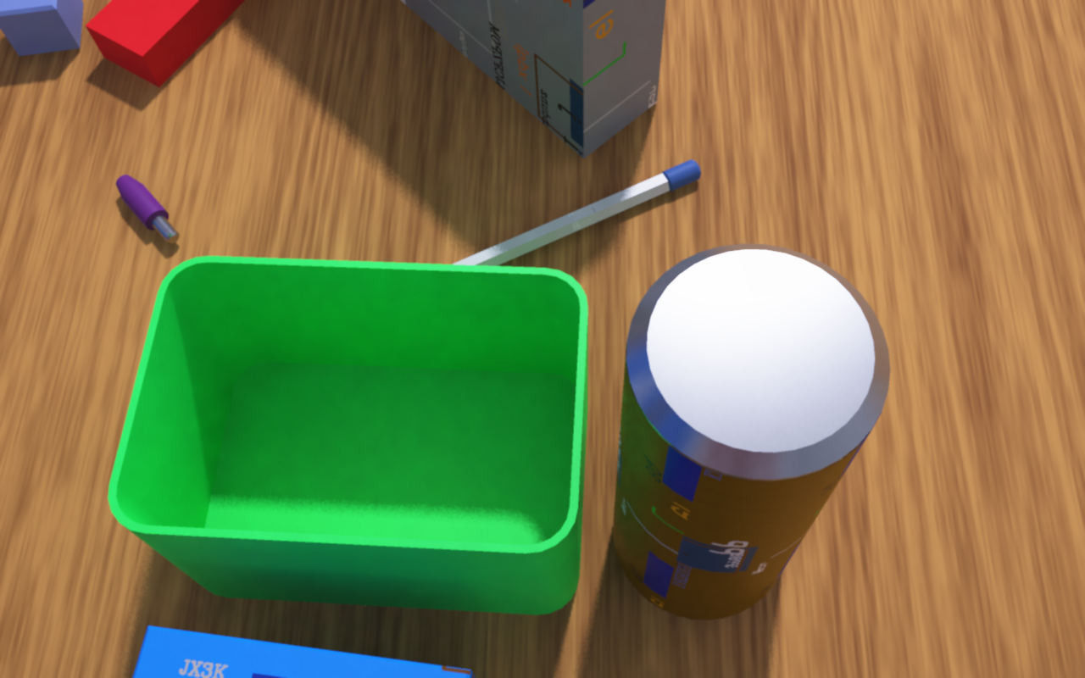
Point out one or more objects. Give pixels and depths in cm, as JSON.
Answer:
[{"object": "bin", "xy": [362, 432], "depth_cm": 35.3}, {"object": "pencil", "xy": [587, 215], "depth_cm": 38.2}]

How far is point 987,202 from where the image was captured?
38.7 cm

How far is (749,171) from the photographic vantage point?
1.300 feet

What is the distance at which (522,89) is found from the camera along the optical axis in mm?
403

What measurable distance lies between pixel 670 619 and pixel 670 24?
0.234m

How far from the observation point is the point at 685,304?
0.221 metres

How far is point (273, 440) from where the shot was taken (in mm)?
353

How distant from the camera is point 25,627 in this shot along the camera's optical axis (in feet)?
1.087

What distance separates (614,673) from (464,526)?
0.063 meters

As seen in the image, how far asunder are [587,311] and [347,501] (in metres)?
0.105

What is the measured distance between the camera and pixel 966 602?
32.4 cm

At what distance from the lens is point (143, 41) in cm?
41.1

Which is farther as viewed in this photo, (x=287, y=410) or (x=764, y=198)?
(x=764, y=198)

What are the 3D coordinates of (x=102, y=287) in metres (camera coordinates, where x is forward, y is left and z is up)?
(0.384, 0.156, 0.018)

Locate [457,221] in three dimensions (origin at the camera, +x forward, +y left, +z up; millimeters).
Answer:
(391, 31, 42)

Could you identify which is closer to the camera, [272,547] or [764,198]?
[272,547]

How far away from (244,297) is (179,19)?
15.1 cm

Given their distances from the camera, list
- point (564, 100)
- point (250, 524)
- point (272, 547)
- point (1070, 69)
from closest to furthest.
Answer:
point (272, 547)
point (250, 524)
point (564, 100)
point (1070, 69)
